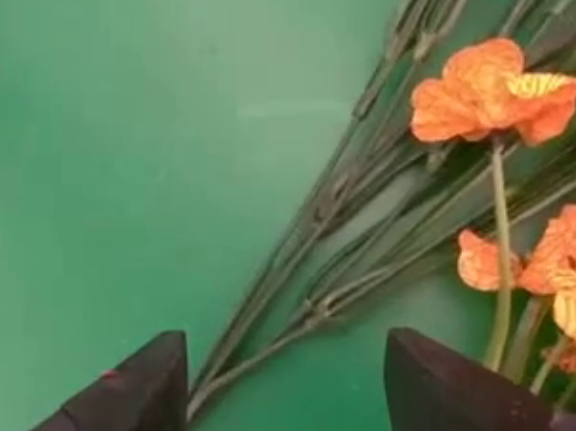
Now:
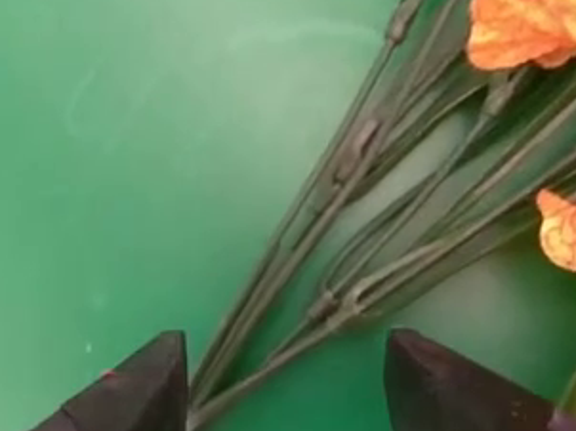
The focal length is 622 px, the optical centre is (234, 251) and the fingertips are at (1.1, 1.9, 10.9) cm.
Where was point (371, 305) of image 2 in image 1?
[337, 311]
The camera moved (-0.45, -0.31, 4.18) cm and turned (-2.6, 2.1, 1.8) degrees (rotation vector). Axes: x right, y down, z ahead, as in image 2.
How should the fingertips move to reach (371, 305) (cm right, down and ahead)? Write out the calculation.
Match in image 1: (337, 311)
Lens distortion: small
Without the rotation = (337, 311) rotated by (2.6, -2.1, -1.8) degrees = (315, 279)
Shift in x = 315 − 371 = -56 px
Pixels from centre = 315 − 234 = 81 px
Depth = (focal length × move right − pixels from centre × move ahead) ÷ shift = (622 × (-0.45) − 81 × 4.18) ÷ (-56) = (-279.9 − 338.58) ÷ (-56) = -618.48 ÷ (-56) = 11.0 cm
Right of the camera = (x − centre x) × depth ÷ focal length = (371 − 234) × 11.0 ÷ 622 = 2.4 cm
Down from the camera = (y − centre y) × depth ÷ focal length = (305 − 251) × 11.0 ÷ 622 = 1.0 cm
From the fingertips = (right, down, depth) − fingertips = (2.4, 1.0, 11.0) − (1.1, 1.9, 10.9) = (1.3, -0.9, 0.1) cm
Between the fingers? yes
